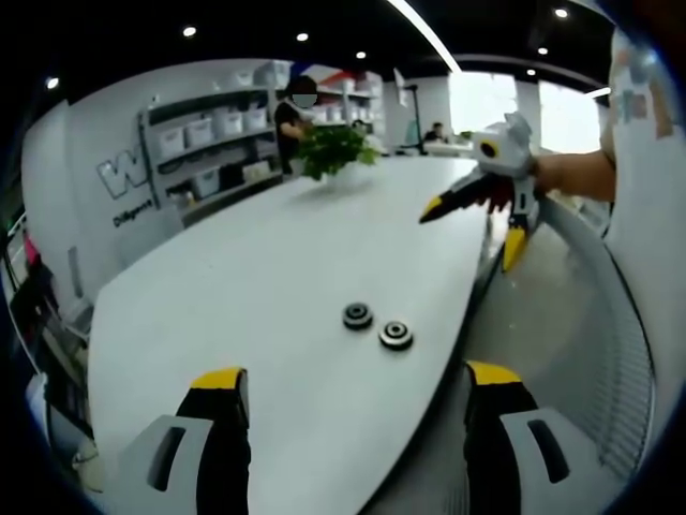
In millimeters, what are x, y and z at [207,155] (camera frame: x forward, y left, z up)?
(2001, 1631, 1243)

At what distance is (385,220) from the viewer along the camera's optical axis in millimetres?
630

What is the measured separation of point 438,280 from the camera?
14.89 inches

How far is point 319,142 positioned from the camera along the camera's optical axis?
32.60 inches

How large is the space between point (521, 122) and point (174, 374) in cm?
59.3

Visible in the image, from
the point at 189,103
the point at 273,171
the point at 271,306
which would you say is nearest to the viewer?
the point at 271,306

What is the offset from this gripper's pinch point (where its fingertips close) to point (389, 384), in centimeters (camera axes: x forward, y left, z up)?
(11.9, -4.1, -7.9)

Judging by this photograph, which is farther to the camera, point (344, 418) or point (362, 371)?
point (362, 371)

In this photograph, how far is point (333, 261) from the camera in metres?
0.48

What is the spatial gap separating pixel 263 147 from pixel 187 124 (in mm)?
1220

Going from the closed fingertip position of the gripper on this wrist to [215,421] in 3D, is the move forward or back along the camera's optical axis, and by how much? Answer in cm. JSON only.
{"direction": "back", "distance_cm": 5.7}

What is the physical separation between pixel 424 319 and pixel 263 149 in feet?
9.74

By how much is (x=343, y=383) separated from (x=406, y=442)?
0.338 ft

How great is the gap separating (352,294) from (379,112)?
4486mm

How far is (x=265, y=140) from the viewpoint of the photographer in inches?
97.42

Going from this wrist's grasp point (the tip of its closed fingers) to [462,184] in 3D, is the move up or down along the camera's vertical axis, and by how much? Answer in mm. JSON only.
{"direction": "up", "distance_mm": 172}

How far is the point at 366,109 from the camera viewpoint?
11.136ft

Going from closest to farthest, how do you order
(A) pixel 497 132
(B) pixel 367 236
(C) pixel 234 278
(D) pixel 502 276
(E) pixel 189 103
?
(A) pixel 497 132 → (D) pixel 502 276 → (C) pixel 234 278 → (B) pixel 367 236 → (E) pixel 189 103

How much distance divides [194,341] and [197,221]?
2.39m

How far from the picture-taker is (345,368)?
0.857 feet

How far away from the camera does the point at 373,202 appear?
0.78 metres

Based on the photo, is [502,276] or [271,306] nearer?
[502,276]

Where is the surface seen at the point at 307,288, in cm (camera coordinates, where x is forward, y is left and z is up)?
(40.9, 8.0, -4.2)

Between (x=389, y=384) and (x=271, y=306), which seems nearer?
(x=389, y=384)

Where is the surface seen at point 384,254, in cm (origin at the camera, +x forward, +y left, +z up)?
(47.4, -6.9, 2.1)

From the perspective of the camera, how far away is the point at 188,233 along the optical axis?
0.86 meters

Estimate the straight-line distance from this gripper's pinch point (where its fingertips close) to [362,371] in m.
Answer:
0.16
